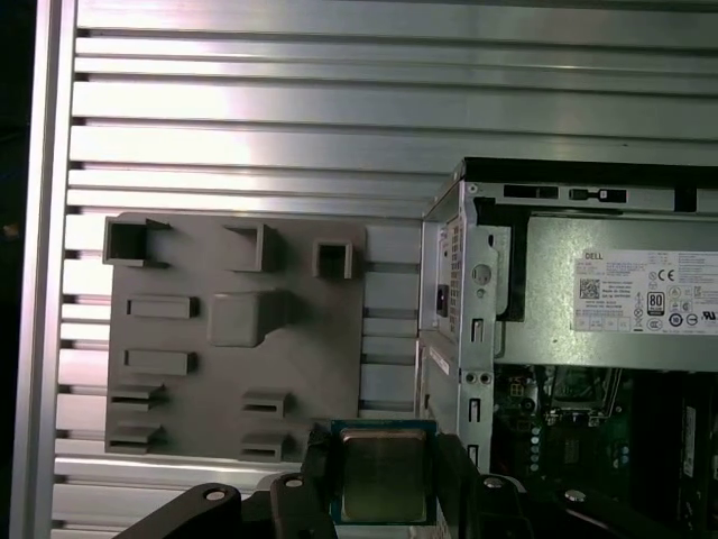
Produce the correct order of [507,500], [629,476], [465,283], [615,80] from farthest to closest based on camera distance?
[615,80] → [629,476] → [465,283] → [507,500]

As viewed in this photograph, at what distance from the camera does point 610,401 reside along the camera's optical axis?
14.14 inches

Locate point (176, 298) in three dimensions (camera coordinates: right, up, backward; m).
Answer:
(-0.155, -0.020, -0.375)

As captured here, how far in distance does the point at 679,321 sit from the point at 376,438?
6.97 inches

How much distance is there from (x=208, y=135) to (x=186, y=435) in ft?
0.86

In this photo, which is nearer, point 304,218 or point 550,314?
point 550,314

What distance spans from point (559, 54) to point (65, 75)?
17.36 inches

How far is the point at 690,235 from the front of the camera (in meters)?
0.22

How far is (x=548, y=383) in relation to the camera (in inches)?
14.31

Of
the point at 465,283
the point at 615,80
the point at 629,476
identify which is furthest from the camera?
the point at 615,80

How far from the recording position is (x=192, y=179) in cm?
39.2

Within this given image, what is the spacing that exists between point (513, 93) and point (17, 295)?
1.42 metres

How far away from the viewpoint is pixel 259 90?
392 millimetres

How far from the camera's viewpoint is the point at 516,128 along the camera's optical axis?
1.270 feet

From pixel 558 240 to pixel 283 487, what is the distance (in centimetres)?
18.2

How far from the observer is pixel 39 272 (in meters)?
0.39

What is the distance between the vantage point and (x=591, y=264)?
0.739 feet

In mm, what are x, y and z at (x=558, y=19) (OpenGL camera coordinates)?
(175, 225, -387)

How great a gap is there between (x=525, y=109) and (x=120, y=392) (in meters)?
0.42

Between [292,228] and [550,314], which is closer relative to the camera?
[550,314]

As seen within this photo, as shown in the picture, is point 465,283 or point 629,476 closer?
point 465,283

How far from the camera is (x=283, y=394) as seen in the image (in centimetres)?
37.3

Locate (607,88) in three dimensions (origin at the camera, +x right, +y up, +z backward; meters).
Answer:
(0.218, 0.164, -0.386)
